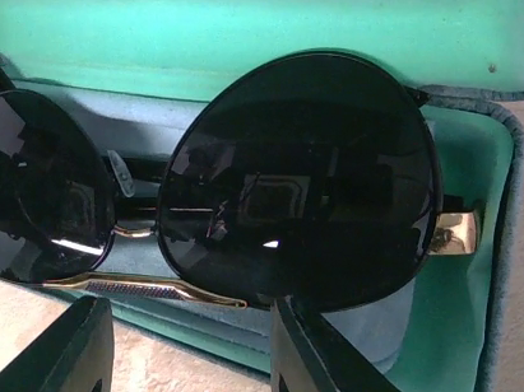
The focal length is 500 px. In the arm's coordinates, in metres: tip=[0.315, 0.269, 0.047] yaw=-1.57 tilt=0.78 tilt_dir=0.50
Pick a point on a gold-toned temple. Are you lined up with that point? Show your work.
Gold-toned temple: at (144, 289)
Where the gripper would land if lowered vertically: (232, 315)
Offset right in the image ≈ -0.021 m
Offset up in the image ≈ 0.006 m
Image right, in the arm's axes = (cos(yaw), sin(yaw)) = (cos(-1.57), sin(-1.57)) = (0.001, -1.000)
Image up, in the arm's axes = (-sin(yaw), cos(yaw)) = (1.000, 0.001)
Move = offset right × image right + offset up × image up = -0.021 × (0.001, -1.000) + 0.006 × (1.000, 0.001) = (0.006, 0.021) m
Goal = tip + move = (0.315, 0.269) + (0.006, 0.021) = (0.321, 0.290) m
Length of the move = √(0.006² + 0.021²) = 0.022 m
Lined up (within 0.02 m)? 0.022 ≥ 0.02, so no
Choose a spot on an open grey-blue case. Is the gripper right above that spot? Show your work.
Open grey-blue case: at (497, 232)
Where the gripper would land if lowered vertically: (232, 315)
Offset right in the image ≈ 0.055 m
Offset up in the image ≈ 0.018 m
Image right, in the arm's axes = (cos(yaw), sin(yaw)) = (cos(-1.57), sin(-1.57)) = (0.001, -1.000)
Image up, in the arm's axes = (-sin(yaw), cos(yaw)) = (1.000, 0.001)
Move = offset right × image right + offset up × image up = 0.055 × (0.001, -1.000) + 0.018 × (1.000, 0.001) = (0.018, -0.055) m
Goal = tip + move = (0.315, 0.269) + (0.018, -0.055) = (0.333, 0.214) m
Length of the move = √(0.018² + (-0.055)²) = 0.058 m
Lined up (within 0.02 m)? 0.058 ≥ 0.02, so no
